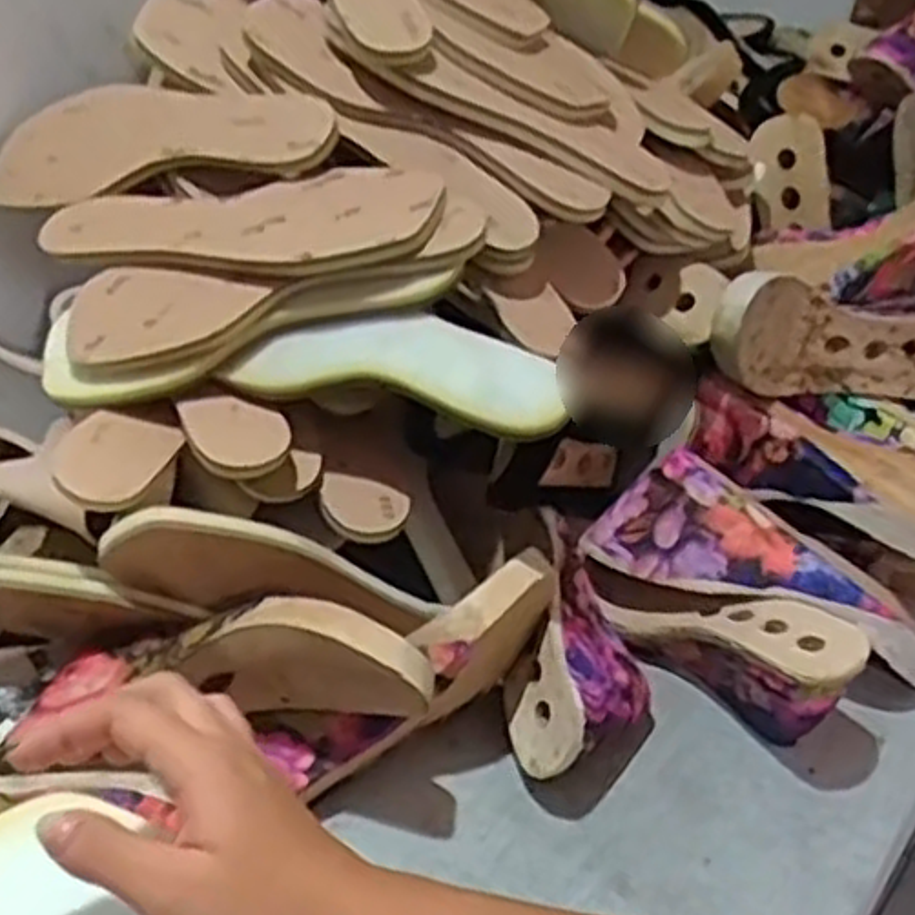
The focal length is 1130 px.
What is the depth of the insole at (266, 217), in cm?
65.1
